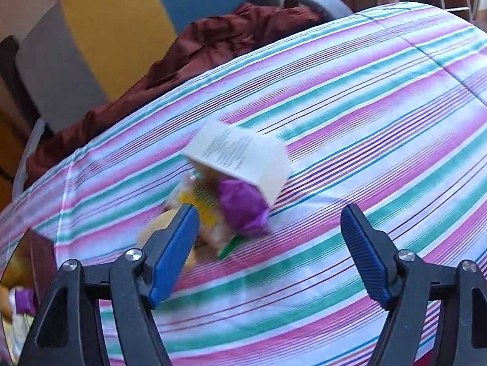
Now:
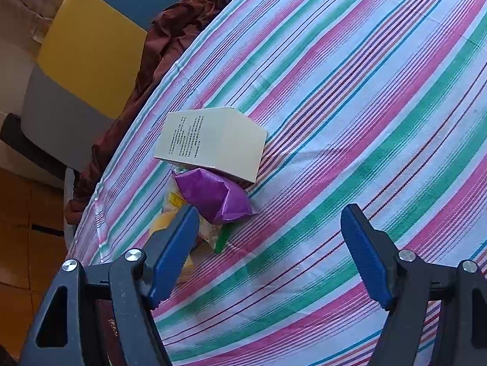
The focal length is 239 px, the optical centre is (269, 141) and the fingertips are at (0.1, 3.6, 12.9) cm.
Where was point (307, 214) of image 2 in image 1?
[314, 245]
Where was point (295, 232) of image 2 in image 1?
[301, 257]
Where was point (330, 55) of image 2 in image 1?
[360, 128]
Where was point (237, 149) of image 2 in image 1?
[273, 175]
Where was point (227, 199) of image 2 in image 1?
[263, 213]
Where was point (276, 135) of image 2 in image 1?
[300, 175]
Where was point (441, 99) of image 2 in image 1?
[433, 186]
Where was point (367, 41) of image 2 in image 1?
[391, 127]
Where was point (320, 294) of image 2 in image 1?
[313, 311]
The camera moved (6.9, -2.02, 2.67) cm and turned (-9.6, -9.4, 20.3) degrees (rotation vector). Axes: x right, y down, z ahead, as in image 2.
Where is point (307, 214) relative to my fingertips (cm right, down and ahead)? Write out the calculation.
Same point in image 1: (314, 245)
Lens distortion: too large to triangulate
Depth ≈ 17.2 cm
Right of the camera ≈ 2.8 cm
Down from the camera ≈ 5.5 cm
Offset = (right, down, depth) - fingertips = (2.8, 5.5, 17.2) - (0.1, 3.6, 12.9) = (2.7, 1.9, 4.3) cm
Between the fingers? no
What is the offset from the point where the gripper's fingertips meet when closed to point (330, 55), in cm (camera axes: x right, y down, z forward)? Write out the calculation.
Same point in image 1: (360, 128)
Lens distortion: small
With the camera's turn undone = (360, 128) rotated by (9.6, 9.4, -20.3) degrees = (393, 43)
Parallax in x = 393 - 330 = 63 px
Pixels from centre = 393 - 269 = 124 px
Depth = (focal length × move right - pixels from centre × move ahead) / parallax = (239 × 6.9 - 124 × 2.67) / 63 = (1649.1 - 331.08) / 63 = 1318.02 / 63 = 20.9 cm
Right of the camera ≈ 5.8 cm
Down from the camera ≈ -8.0 cm
Offset = (right, down, depth) - fingertips = (5.8, -8.0, 20.9) - (0.1, 3.6, 12.9) = (5.7, -11.6, 8.0) cm
Between the fingers? no
